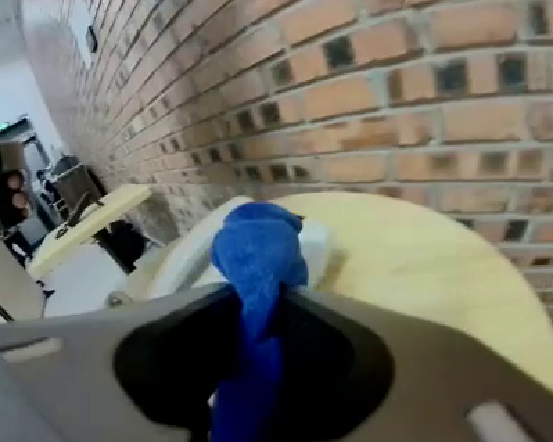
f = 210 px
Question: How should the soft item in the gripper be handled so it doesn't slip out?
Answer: Pinch a thick fold of the fabric firmly between the jaws and move it smoothly so it doesn't slide free.

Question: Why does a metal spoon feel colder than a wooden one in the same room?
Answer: Metal conducts heat away from your hand faster than wood does, so it feels colder even at the same temperature.

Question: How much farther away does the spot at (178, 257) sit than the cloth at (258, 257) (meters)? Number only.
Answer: 0.13

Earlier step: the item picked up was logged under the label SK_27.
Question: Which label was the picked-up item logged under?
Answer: It was logged under the label SK_27.

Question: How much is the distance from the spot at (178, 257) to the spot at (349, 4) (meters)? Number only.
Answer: 0.38

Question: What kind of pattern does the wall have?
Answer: It has rows of reddish-tan bricks with some darker ones scattered among them, separated by grey mortar lines.

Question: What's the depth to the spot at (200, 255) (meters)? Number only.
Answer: 0.24

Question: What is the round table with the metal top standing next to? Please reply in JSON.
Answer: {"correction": "the rounded tabletop looks like pale yellow wood, not metal", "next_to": "a wall"}

